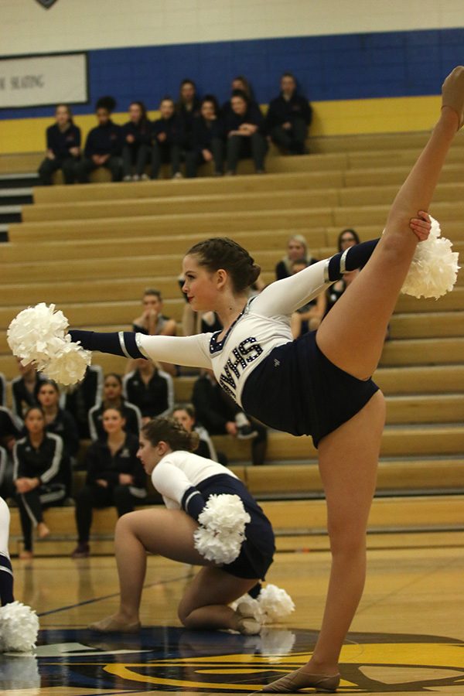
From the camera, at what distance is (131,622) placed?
8510 millimetres

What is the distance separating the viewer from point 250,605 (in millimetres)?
8749

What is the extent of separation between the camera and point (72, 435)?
16081mm

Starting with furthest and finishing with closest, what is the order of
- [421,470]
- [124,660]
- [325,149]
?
[325,149] > [421,470] > [124,660]

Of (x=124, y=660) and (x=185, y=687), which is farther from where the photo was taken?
(x=124, y=660)

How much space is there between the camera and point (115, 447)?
15267 mm

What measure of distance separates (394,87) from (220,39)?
2.51m

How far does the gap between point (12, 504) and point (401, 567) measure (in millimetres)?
5340

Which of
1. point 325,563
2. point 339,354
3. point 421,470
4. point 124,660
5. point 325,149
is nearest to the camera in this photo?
point 339,354

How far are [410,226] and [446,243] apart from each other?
37cm

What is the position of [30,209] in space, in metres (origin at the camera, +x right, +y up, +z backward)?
(-2.46, 1.69, -22.42)

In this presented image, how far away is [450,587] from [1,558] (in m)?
3.28

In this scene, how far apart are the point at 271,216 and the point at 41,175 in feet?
13.4

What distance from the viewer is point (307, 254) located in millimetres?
17049

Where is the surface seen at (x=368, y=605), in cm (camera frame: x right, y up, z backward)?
(69, -131, -932)

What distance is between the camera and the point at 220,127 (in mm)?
22886

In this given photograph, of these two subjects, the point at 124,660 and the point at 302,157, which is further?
the point at 302,157

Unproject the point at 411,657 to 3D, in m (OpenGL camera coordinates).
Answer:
(0.66, -1.14, -6.74)

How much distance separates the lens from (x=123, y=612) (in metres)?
8.54

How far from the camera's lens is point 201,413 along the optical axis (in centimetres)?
1598

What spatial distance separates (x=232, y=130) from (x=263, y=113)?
1.78m

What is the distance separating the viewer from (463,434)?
15.6m

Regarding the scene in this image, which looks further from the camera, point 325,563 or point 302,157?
point 302,157
